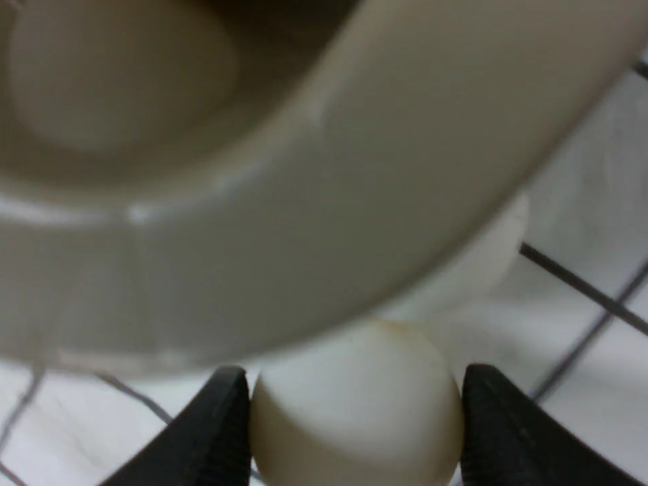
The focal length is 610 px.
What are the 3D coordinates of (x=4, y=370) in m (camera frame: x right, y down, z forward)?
(-0.084, 0.033, 0.162)

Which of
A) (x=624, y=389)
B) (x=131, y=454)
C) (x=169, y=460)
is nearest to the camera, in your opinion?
(x=169, y=460)

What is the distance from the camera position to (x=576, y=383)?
13.6 cm

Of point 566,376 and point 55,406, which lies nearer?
point 566,376

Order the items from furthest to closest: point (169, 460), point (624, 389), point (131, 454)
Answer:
point (131, 454) → point (624, 389) → point (169, 460)

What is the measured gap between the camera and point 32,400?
6.37 inches

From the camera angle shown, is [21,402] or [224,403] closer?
[224,403]

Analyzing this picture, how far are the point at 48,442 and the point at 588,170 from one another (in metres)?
0.149

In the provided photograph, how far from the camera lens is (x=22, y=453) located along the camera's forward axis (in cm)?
16.5

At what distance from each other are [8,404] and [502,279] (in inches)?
5.15

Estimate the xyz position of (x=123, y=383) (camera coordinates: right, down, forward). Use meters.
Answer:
(-0.051, 0.036, 0.156)

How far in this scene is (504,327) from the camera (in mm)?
137

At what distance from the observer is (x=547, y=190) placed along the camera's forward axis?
13.1 centimetres

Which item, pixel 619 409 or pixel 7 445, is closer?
pixel 619 409

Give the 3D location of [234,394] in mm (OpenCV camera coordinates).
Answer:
(-15, 26, 104)

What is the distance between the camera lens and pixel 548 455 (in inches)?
3.21

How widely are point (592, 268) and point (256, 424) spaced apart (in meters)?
0.079

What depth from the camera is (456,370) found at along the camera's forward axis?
0.141 meters

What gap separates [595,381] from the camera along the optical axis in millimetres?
136

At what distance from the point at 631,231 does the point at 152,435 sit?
0.406 ft

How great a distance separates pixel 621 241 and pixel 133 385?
4.73 inches

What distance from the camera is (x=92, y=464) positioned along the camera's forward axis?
0.162 meters

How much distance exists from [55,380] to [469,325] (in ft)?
0.348
